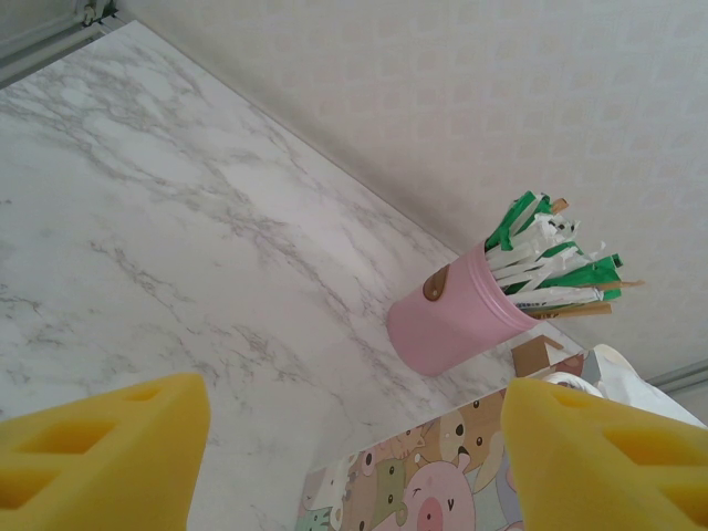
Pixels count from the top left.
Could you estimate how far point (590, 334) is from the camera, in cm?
85.0cm
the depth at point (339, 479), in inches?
12.7in
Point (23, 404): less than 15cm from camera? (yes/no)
no
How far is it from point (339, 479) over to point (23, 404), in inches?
8.7in
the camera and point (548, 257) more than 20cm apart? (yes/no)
yes
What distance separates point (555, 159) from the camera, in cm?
60.8cm
